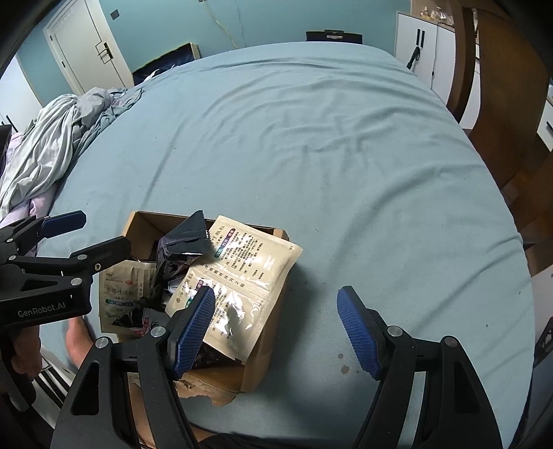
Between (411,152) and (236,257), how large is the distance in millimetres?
311

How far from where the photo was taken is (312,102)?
360mm

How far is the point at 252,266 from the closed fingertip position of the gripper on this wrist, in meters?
0.031

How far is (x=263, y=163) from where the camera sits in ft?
0.978

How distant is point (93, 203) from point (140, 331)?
1.195ft

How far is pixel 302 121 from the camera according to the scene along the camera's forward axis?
33.4cm

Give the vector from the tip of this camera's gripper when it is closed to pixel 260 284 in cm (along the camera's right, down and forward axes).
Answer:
(-1.2, -0.3, 1.5)

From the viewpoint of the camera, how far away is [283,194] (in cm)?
26.9

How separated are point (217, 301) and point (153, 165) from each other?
0.328m

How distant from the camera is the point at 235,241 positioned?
16.1 cm

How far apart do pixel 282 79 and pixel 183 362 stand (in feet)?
1.858

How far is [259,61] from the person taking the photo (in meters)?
0.517

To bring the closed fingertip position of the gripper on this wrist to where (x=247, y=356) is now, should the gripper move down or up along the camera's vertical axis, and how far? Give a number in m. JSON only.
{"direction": "down", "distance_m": 0.044}

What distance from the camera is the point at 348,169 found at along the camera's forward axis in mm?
273

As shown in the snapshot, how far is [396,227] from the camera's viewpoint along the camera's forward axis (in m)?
0.226

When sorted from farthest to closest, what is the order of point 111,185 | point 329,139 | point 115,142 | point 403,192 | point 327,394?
point 115,142 → point 111,185 → point 329,139 → point 403,192 → point 327,394

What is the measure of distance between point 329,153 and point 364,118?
12.3cm

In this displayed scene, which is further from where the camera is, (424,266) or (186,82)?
(186,82)

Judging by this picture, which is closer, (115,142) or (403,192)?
(403,192)

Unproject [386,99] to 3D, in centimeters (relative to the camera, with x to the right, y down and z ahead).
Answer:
(23.7, -29.0, 34.7)

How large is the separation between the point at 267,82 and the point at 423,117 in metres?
0.369

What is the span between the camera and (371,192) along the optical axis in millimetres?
251

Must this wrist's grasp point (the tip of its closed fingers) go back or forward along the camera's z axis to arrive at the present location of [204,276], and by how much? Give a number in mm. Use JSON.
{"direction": "forward", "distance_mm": 20}

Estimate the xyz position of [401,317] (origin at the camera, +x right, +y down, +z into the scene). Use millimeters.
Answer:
(130, 86, 182)

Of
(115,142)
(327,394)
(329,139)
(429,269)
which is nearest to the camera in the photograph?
(327,394)

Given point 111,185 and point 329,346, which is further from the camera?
point 111,185

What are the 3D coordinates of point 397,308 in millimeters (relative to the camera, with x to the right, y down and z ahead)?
(127, 77, 187)
